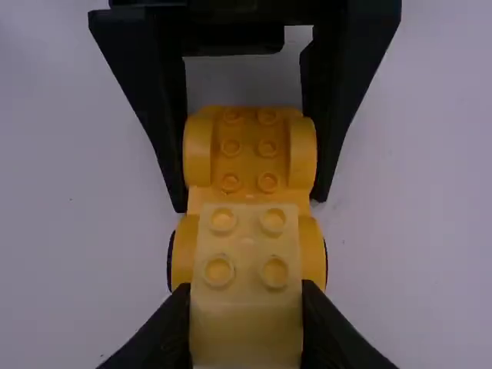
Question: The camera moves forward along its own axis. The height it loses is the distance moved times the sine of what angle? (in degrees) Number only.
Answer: 68

